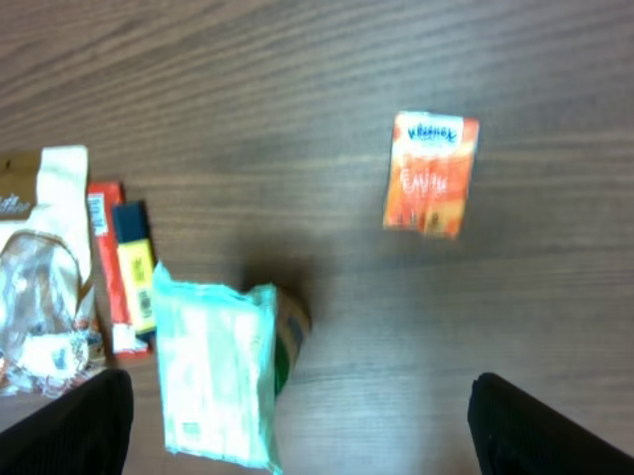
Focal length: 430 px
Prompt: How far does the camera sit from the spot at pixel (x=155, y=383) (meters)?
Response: 0.391 meters

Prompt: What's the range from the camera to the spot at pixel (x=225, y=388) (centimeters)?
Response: 23.6 centimeters

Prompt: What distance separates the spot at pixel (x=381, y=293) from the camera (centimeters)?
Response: 32.3 centimeters

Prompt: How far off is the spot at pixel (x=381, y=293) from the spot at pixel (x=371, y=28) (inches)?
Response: 7.3 inches

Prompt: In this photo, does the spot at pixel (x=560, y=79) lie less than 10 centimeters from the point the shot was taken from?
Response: nope

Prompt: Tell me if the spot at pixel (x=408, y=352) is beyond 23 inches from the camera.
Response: nope

